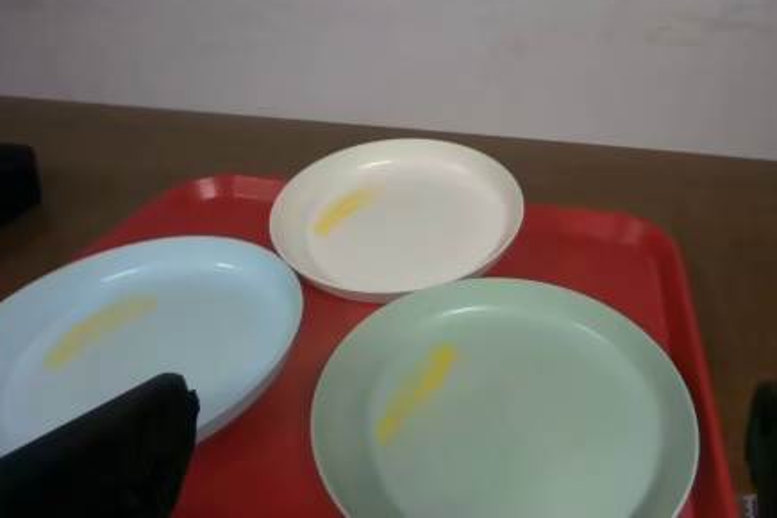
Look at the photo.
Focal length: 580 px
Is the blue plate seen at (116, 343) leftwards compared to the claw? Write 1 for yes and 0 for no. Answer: 1
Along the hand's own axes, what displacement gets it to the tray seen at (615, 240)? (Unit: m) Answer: Right 0.112 m / down 0.145 m / forward 0.318 m
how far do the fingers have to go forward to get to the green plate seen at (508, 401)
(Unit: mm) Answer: 164 mm
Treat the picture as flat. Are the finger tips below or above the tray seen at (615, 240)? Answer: Below
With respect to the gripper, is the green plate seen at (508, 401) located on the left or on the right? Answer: Right
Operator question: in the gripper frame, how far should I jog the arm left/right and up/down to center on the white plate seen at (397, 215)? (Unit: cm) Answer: Left 5.7 cm / down 13.5 cm
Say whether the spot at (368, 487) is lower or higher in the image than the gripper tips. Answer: Lower
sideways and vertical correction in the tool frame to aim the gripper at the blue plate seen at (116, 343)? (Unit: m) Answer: Left 0.211 m / down 0.153 m
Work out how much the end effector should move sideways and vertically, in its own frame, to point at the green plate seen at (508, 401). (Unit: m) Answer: Right 0.021 m / down 0.158 m
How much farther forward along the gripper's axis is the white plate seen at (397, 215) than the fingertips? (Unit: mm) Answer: 340 mm
